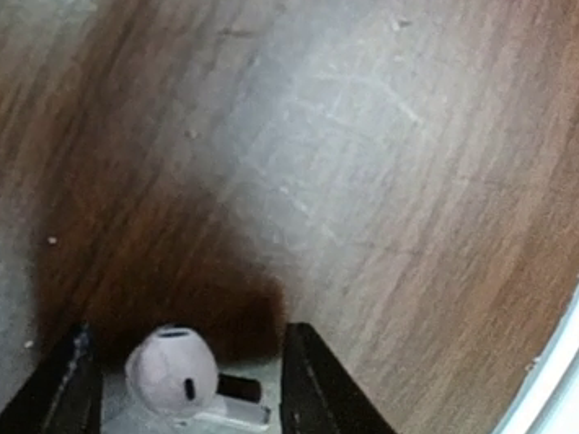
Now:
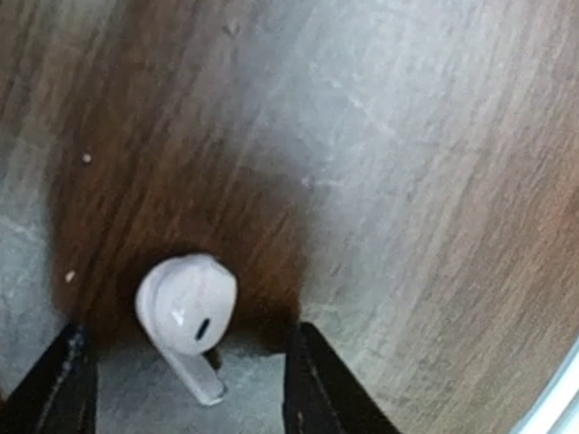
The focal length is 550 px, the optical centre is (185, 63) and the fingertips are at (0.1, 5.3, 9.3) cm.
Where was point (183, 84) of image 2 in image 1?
[144, 181]
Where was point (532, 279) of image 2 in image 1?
[458, 365]
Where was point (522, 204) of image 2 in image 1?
[450, 298]
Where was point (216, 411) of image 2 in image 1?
out of view
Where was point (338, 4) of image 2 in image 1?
[290, 117]
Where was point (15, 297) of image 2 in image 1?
out of view
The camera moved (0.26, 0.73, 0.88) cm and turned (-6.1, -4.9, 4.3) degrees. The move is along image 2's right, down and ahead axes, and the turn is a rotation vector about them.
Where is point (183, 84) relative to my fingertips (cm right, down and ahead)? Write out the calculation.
Same point in image 1: (144, 181)
Lens distortion: small
Corrected for the turn = (144, 181) rotated by (6.1, 4.9, -4.3) degrees = (198, 122)
Parallax in y = 122 - 84 = 38 px
Pixels from centre = 122 - 63 = 59 px
Depth = (focal length * move down - pixels from centre * move ahead) / parallax = (550 * 0.73 - 59 * 0.88) / 38 = (401.5 - 51.92) / 38 = 349.58 / 38 = 9.2 cm
Right of the camera = (x - centre x) * depth / focal length = (183 - 185) * 9.2 / 550 = 0.0 cm
Down from the camera = (y - centre y) * depth / focal length = (84 - 63) * 9.2 / 550 = 0.4 cm
From the fingertips = (right, down, depth) - fingertips = (0.0, 0.4, 9.2) - (0.1, 5.3, 9.3) = (-0.1, -4.9, -0.1) cm
If I closed now, would that point be between the fingertips? no
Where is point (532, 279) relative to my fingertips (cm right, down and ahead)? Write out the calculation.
Same point in image 1: (458, 365)
Lens distortion: too large to triangulate
Estimated depth: about 9.6 cm
Right of the camera: about 7.4 cm
Down from the camera: about 4.6 cm
From the fingertips = (right, down, depth) - fingertips = (7.4, 4.6, 9.6) - (0.1, 5.3, 9.3) = (7.3, -0.7, 0.3) cm
If I closed now, would that point be between the fingertips? no
